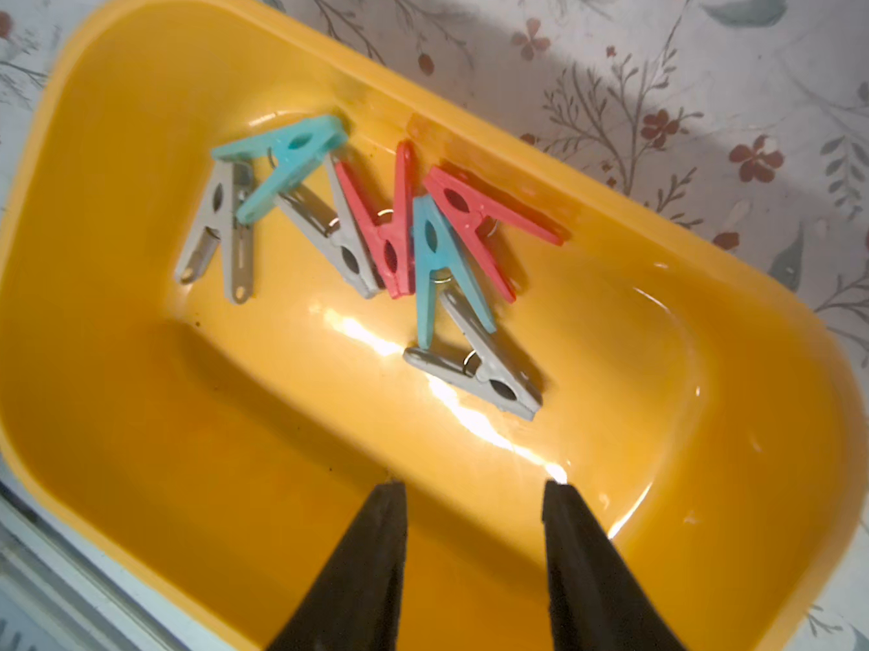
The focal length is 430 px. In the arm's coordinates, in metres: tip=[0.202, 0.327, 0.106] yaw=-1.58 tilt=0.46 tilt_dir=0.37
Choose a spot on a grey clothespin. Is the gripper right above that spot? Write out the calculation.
Grey clothespin: pixel (497, 383)
Spot straight below the gripper: (509, 398)
Gap right in the image ≈ -0.005 m
Gap up in the image ≈ 0.005 m
Image right, in the arm's axes = (cos(yaw), sin(yaw)) = (cos(-1.58), sin(-1.58)) = (-0.009, -1.000)
Image up, in the arm's axes = (-sin(yaw), cos(yaw)) = (1.000, -0.009)
Move = gap right × image right + gap up × image up = -0.005 × (-0.009, -1.000) + 0.005 × (1.000, -0.009) = (0.005, 0.005) m
Target = tip + move = (0.202, 0.327) + (0.005, 0.005) = (0.207, 0.332) m
Distance to move = √(0.005² + 0.005²) = 0.007 m
Lined up (within 0.02 m)? 0.007 < 0.02, so yes
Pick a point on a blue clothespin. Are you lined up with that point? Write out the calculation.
Blue clothespin: pixel (298, 144)
Spot straight below the gripper: (509, 398)
Gap right in the image ≈ -0.086 m
Gap up in the image ≈ 0.092 m
Image right, in the arm's axes = (cos(yaw), sin(yaw)) = (cos(-1.58), sin(-1.58)) = (-0.009, -1.000)
Image up, in the arm's axes = (-sin(yaw), cos(yaw)) = (1.000, -0.009)
Move = gap right × image right + gap up × image up = -0.086 × (-0.009, -1.000) + 0.092 × (1.000, -0.009) = (0.093, 0.085) m
Target = tip + move = (0.202, 0.327) + (0.093, 0.085) = (0.295, 0.412) m
Distance to move = √(0.093² + 0.085²) = 0.126 m
Lined up (within 0.02 m)? 0.126 ≥ 0.02, so no
